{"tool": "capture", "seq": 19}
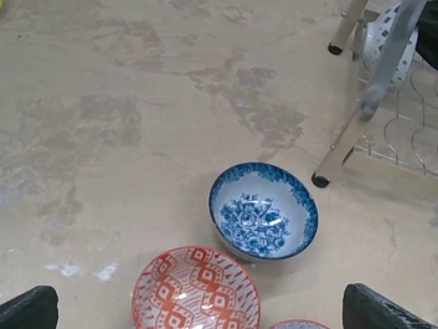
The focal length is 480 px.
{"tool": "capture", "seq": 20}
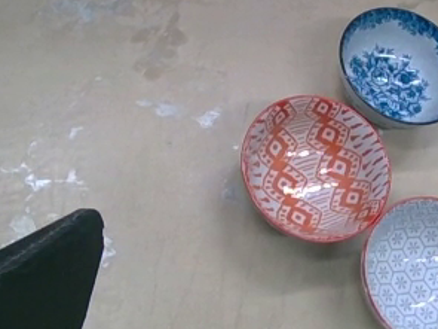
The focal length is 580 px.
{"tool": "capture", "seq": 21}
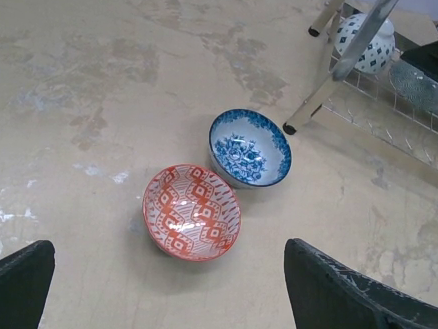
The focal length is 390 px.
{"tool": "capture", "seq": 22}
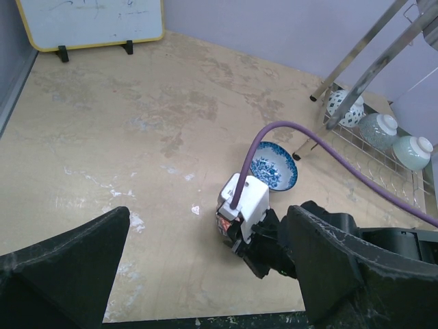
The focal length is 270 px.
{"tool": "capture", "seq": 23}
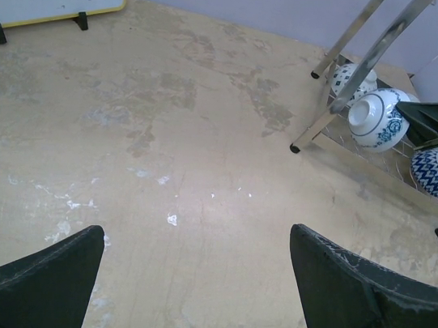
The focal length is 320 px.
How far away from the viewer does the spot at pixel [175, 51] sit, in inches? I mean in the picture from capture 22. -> 27.8 inches
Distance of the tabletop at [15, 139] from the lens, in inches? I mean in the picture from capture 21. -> 18.2 inches
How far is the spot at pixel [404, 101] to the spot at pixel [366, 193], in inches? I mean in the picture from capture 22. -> 21.2 inches
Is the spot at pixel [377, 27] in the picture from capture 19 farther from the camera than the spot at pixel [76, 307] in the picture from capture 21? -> yes
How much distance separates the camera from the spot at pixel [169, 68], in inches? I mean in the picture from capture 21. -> 24.0 inches
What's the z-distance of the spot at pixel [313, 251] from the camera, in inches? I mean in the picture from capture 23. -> 4.3 inches
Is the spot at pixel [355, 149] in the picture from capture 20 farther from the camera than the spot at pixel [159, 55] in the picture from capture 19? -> no
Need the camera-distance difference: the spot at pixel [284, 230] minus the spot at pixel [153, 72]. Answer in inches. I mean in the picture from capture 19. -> -5.0 inches
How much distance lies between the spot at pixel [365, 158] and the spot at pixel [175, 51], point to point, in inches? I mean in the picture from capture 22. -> 24.4 inches
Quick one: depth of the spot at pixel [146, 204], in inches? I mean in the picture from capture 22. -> 18.7 inches
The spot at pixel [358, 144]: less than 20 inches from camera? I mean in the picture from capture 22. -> no
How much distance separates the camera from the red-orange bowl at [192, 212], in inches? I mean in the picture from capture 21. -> 19.3 inches
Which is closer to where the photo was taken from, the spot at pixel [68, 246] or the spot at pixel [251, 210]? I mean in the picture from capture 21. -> the spot at pixel [68, 246]
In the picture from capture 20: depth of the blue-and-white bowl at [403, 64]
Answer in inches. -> 20.8 inches
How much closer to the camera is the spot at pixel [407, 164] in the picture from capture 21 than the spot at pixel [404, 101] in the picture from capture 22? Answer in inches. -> 15.6 inches
